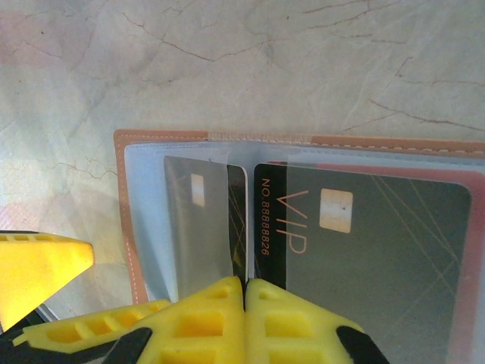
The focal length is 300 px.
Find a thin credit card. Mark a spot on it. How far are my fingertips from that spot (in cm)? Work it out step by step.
Where the fingertips would meet: at (243, 295), depth ≈ 9.3 cm
Thin credit card: at (367, 246), depth ≈ 8.2 cm
Ahead = object depth - fingertip depth = 8.2 - 9.3 = -1.1 cm
Right of the fingertips ≈ 3.4 cm
Down from the fingertips ≈ -1.8 cm
Total distance = √(ahead² + right² + down²) = √((-1.1)² + 3.4² + (-1.8)²) = 4.0 cm
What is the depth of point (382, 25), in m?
0.072
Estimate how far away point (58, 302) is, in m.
0.263
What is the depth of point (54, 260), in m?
0.184
